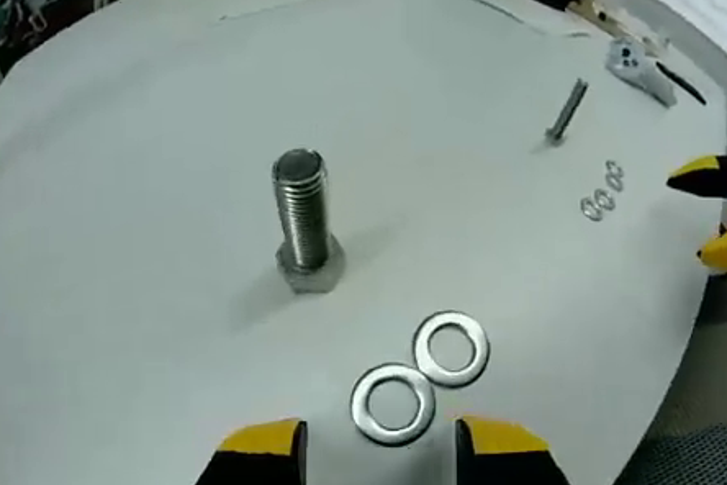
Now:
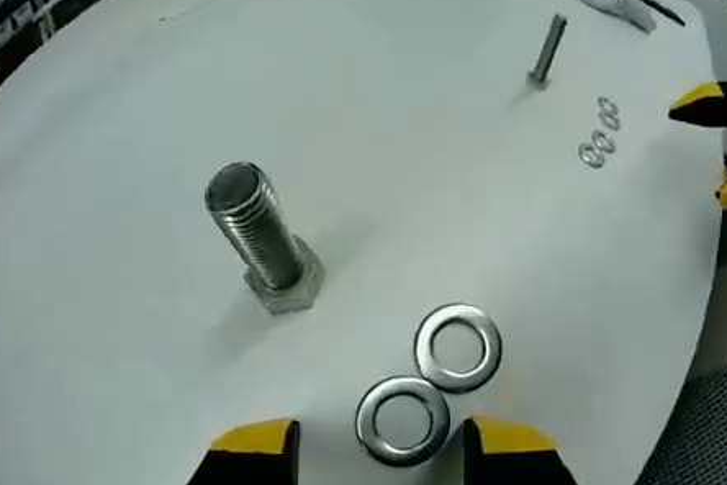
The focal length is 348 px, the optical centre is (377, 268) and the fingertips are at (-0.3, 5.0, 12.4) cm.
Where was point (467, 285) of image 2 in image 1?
[466, 298]
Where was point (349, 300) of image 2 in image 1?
[363, 292]
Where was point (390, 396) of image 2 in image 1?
[384, 380]
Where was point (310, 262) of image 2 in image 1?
[335, 253]
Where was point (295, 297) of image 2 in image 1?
[320, 278]
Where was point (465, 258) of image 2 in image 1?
[468, 275]
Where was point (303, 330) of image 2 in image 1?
[319, 311]
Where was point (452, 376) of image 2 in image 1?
[443, 372]
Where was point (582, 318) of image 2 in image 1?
[564, 345]
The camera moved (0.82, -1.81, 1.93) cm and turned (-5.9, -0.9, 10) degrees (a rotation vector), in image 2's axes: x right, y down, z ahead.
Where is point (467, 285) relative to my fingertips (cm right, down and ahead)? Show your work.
Match in image 1: (466, 298)
Lens distortion: small
Without the rotation = (466, 298) rotated by (5.9, 0.9, -10) degrees = (472, 246)
Disparity in y = 246 − 285 = -39 px
Pixels from centre = 246 − 268 = -22 px
Depth = (focal length × move down − pixels from centre × move ahead) ÷ disparity = (348 × (-1.81) − (-22) × 1.93) ÷ (-39) = (-629.88 − (-42.46)) ÷ (-39) = -587.42 ÷ (-39) = 15.1 cm
Right of the camera = (x − centre x) × depth ÷ focal length = (467 − 377) × 15.1 ÷ 348 = 3.9 cm
Down from the camera = (y − centre y) × depth ÷ focal length = (285 − 268) × 15.1 ÷ 348 = 0.7 cm
Offset = (right, down, depth) − fingertips = (3.9, 0.7, 15.1) − (-0.3, 5.0, 12.4) = (4.2, -4.3, 2.7) cm
Between the fingers? no
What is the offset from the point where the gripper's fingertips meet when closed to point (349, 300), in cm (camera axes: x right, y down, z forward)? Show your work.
Match in image 1: (363, 292)
Lens distortion: small
Without the rotation = (363, 292) rotated by (5.9, 0.9, -10) degrees = (370, 258)
Disparity in y = 258 − 300 = -42 px
Pixels from centre = 258 − 268 = -10 px
Depth = (focal length × move down − pixels from centre × move ahead) ÷ disparity = (348 × (-1.81) − (-10) × 1.93) ÷ (-42) = (-629.88 − (-19.3)) ÷ (-42) = -610.58 ÷ (-42) = 14.5 cm
Right of the camera = (x − centre x) × depth ÷ focal length = (349 − 377) × 14.5 ÷ 348 = -1.2 cm
Down from the camera = (y − centre y) × depth ÷ focal length = (300 − 268) × 14.5 ÷ 348 = 1.3 cm
Offset = (right, down, depth) − fingertips = (-1.2, 1.3, 14.5) − (-0.3, 5.0, 12.4) = (-0.9, -3.7, 2.1) cm
Between the fingers? no
